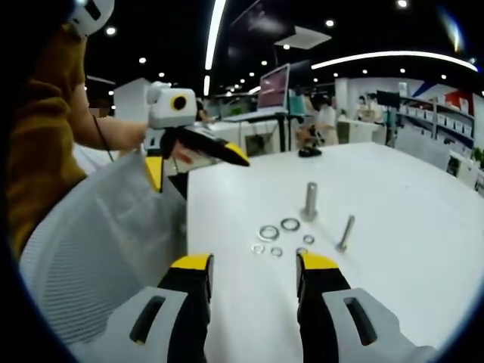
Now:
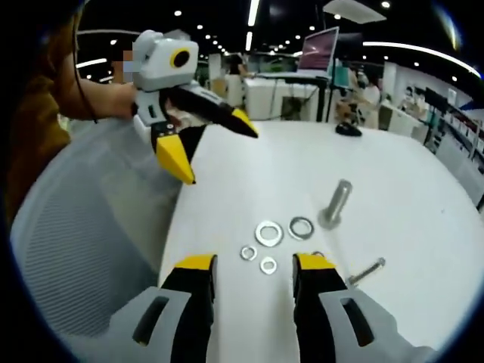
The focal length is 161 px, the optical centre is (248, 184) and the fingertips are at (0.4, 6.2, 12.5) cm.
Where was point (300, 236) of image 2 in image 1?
[291, 229]
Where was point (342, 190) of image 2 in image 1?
[311, 189]
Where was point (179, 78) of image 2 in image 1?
[181, 119]
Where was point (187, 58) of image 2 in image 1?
[184, 103]
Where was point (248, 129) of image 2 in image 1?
[240, 159]
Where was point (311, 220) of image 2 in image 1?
[295, 218]
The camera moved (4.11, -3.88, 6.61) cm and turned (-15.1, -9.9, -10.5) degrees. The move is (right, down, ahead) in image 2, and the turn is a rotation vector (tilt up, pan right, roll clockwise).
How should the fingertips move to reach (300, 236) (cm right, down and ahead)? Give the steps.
In image 1: (291, 229)
Lens distortion: small
Without the rotation = (291, 229) rotated by (15.1, 9.9, 10.5) degrees = (314, 197)
Parallax in y = 197 − 236 = -39 px
Pixels from centre = 197 − 184 = 13 px
Depth = (focal length × move down − pixels from centre × move ahead) / parallax = (161 × (-3.88) − 13 × 6.61) / (-39) = (-624.68 − 85.93) / (-39) = -710.61 / (-39) = 18.2 cm
Right of the camera ≈ 6.4 cm
Down from the camera ≈ 6.3 cm
Offset = (right, down, depth) − fingertips = (6.4, 6.3, 18.2) − (0.4, 6.2, 12.5) = (6.0, 0.1, 5.7) cm
Between the fingers? no
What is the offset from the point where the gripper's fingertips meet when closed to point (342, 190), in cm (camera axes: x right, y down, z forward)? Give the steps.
In image 1: (311, 189)
Lens distortion: noticeable, but triangulation still works here
Without the rotation = (311, 189) rotated by (15.1, 9.9, 10.5) degrees = (349, 160)
Parallax in y = 160 − 190 = -30 px
Pixels from centre = 160 − 184 = -24 px
Depth = (focal length × move down − pixels from centre × move ahead) / parallax = (161 × (-3.88) − (-24) × 6.61) / (-30) = (-624.68 − (-158.64)) / (-30) = -466.04 / (-30) = 15.5 cm
Right of the camera ≈ 10.4 cm
Down from the camera ≈ 0.6 cm
Offset = (right, down, depth) − fingertips = (10.4, 0.6, 15.5) − (0.4, 6.2, 12.5) = (10.0, -5.6, 3.0) cm
Between the fingers? no
